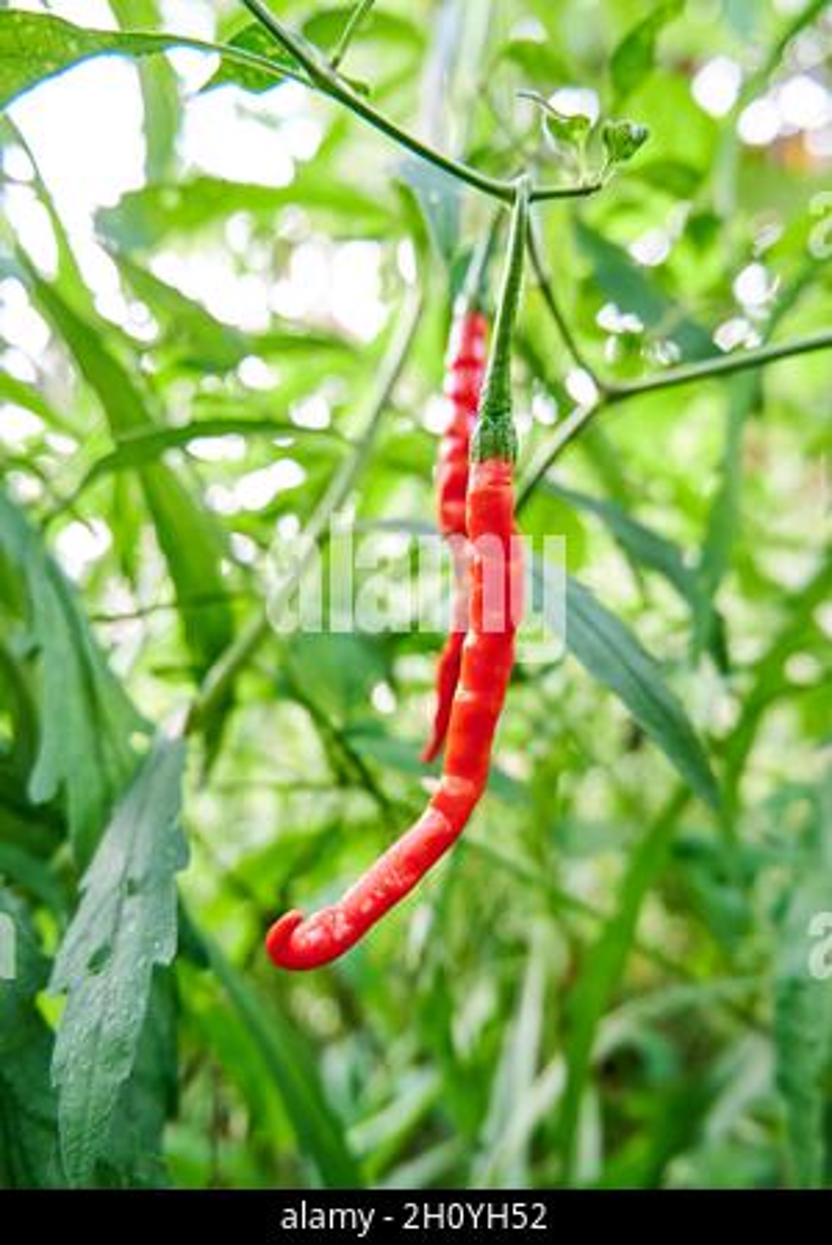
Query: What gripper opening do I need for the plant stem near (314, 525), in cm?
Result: 0.4 centimeters
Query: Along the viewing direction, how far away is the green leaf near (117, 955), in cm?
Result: 43.3 centimeters
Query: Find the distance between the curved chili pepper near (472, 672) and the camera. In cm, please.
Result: 39.6 centimeters
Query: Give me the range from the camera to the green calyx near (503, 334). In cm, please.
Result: 38.7 centimeters
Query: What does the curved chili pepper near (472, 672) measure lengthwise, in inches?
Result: 5.3 inches
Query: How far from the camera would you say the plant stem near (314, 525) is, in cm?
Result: 58.5 centimeters
